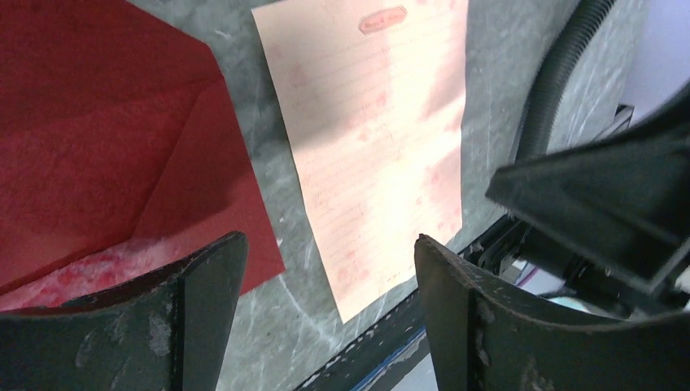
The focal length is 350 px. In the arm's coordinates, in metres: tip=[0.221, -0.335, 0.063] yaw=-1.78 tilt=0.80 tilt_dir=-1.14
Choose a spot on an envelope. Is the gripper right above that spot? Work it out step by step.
Envelope: pixel (128, 173)
Going straight down, the gripper lands at: (271, 198)
Error right in the picture: about -0.061 m
Error up in the picture: about 0.030 m
Picture right, in the arm's axes = (cos(yaw), sin(yaw)) = (cos(-1.78), sin(-1.78)) = (-0.208, -0.978)
Picture up, in the arm's axes = (-sin(yaw), cos(yaw)) = (0.978, -0.208)
Move = error right * picture right + error up * picture up = -0.061 * (-0.208, -0.978) + 0.030 * (0.978, -0.208) = (0.042, 0.053) m
Target = tip + move = (0.221, -0.335) + (0.042, 0.053) = (0.263, -0.282) m
Length of the move = sqrt(0.042^2 + 0.053^2) = 0.068 m
Lined up (within 0.02 m)? 0.068 >= 0.02, so no
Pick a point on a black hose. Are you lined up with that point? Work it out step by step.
Black hose: pixel (581, 28)
Going straight down, the gripper lands at: (271, 198)
Error right in the picture: about 0.273 m
Error up in the picture: about 0.085 m
Picture right, in the arm's axes = (cos(yaw), sin(yaw)) = (cos(-1.78), sin(-1.78)) = (-0.208, -0.978)
Picture up, in the arm's axes = (-sin(yaw), cos(yaw)) = (0.978, -0.208)
Move = error right * picture right + error up * picture up = 0.273 * (-0.208, -0.978) + 0.085 * (0.978, -0.208) = (0.026, -0.285) m
Target = tip + move = (0.221, -0.335) + (0.026, -0.285) = (0.247, -0.620) m
Length of the move = sqrt(0.026^2 + (-0.285)^2) = 0.286 m
Lined up (within 0.02 m)? 0.286 >= 0.02, so no
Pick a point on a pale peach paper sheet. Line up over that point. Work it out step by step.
Pale peach paper sheet: pixel (365, 57)
Going straight down, the gripper lands at: (271, 198)
Error right in the picture: about 0.059 m
Error up in the picture: about 0.068 m
Picture right, in the arm's axes = (cos(yaw), sin(yaw)) = (cos(-1.78), sin(-1.78)) = (-0.208, -0.978)
Picture up, in the arm's axes = (-sin(yaw), cos(yaw)) = (0.978, -0.208)
Move = error right * picture right + error up * picture up = 0.059 * (-0.208, -0.978) + 0.068 * (0.978, -0.208) = (0.054, -0.072) m
Target = tip + move = (0.221, -0.335) + (0.054, -0.072) = (0.275, -0.407) m
Length of the move = sqrt(0.054^2 + (-0.072)^2) = 0.090 m
Lined up before moving (within 0.02 m)? 0.090 >= 0.02, so no
